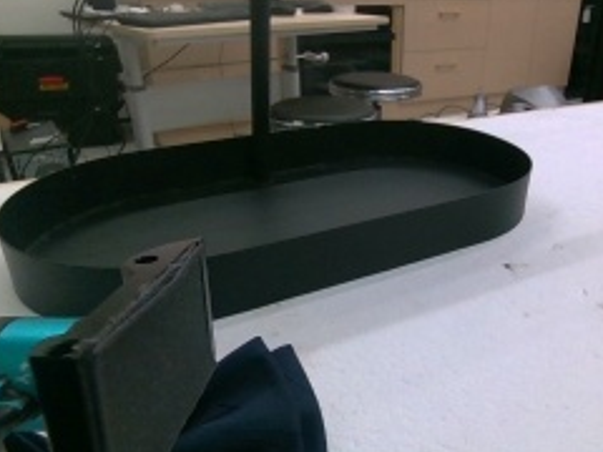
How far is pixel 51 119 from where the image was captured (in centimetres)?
270.9

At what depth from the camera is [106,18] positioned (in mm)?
1484

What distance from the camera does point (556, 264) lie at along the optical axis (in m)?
0.26

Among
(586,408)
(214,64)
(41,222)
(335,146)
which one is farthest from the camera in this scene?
(214,64)

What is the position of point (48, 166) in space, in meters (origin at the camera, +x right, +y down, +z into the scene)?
(-0.686, -0.161, 1.599)

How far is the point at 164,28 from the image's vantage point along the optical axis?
137.0 centimetres

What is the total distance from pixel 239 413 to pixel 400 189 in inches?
9.43

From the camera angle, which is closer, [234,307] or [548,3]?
[234,307]

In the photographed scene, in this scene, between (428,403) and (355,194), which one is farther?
(355,194)

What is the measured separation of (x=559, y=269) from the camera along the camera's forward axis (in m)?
0.26

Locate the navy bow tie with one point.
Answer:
(252, 438)

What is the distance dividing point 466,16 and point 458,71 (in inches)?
12.61

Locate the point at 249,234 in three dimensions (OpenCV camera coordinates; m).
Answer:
(-0.027, 0.005, 0.307)

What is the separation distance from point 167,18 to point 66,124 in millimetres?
1547

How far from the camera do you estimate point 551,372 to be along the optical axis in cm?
18.9

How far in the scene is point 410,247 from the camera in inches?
10.37

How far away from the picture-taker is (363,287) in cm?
24.9

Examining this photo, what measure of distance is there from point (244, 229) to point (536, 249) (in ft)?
0.53
